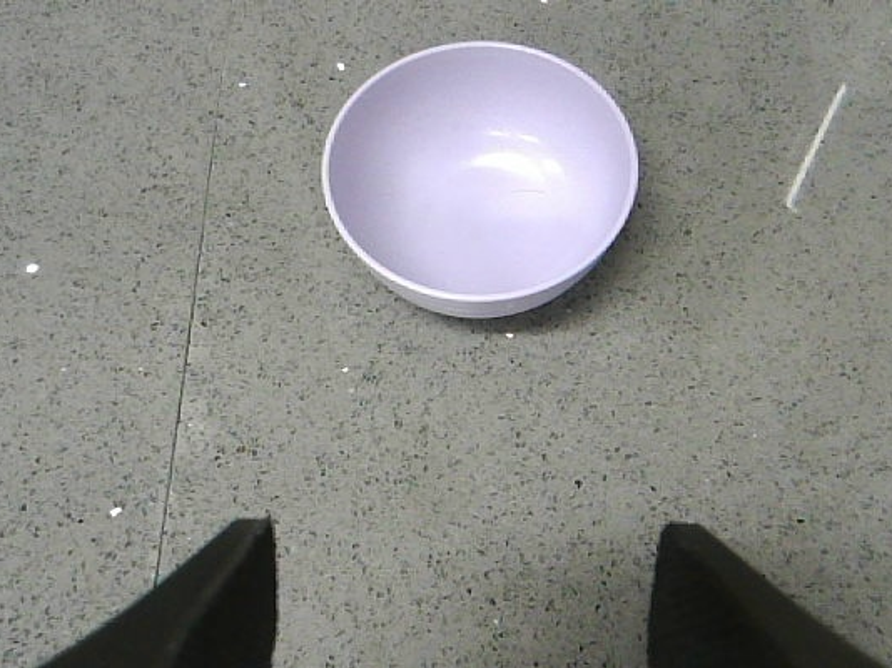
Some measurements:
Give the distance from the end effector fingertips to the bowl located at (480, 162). 308 millimeters
